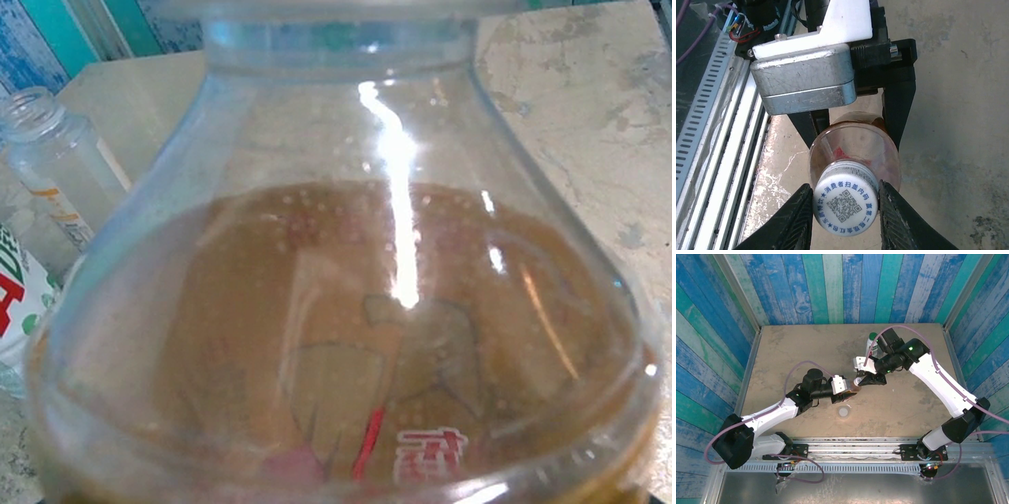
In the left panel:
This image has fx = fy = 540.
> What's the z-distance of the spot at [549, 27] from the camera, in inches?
Approx. 20.5 inches
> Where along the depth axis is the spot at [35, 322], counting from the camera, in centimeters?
Approx. 31.9 centimeters
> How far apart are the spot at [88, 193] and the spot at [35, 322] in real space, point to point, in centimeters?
Approx. 8.9 centimeters
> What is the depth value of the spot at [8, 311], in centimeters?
Approx. 30.4 centimeters
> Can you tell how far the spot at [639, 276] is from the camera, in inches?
Approx. 12.2 inches
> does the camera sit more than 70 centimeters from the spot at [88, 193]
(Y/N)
N
